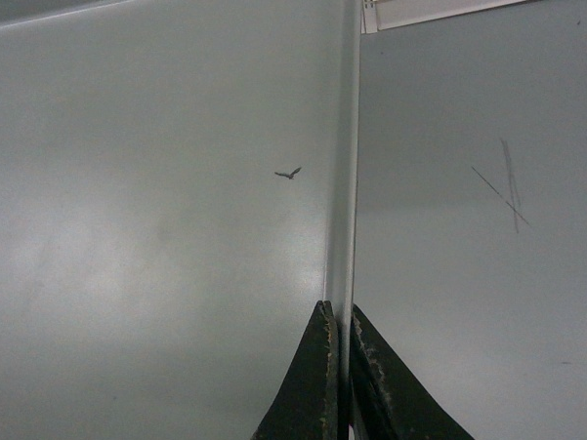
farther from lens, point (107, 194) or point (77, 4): Point (77, 4).
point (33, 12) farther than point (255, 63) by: 43 millimetres.
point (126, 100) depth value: 159 millimetres.
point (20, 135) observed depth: 166 millimetres.
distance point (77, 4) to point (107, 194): 109 millimetres.
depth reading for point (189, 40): 164 millimetres.
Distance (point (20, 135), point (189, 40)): 82 millimetres.
